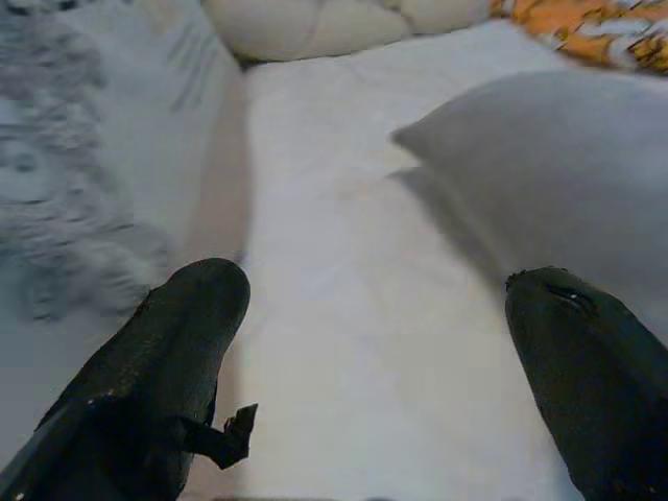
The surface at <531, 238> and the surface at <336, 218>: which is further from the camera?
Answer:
the surface at <336, 218>
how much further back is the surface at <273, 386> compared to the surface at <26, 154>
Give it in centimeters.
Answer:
around 9 centimeters
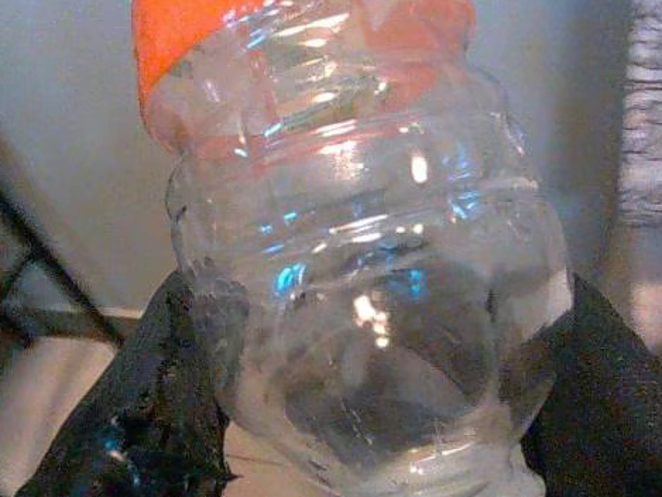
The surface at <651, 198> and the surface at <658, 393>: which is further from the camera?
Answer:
the surface at <651, 198>
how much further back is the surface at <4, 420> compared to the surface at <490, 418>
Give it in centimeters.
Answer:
around 80 centimeters
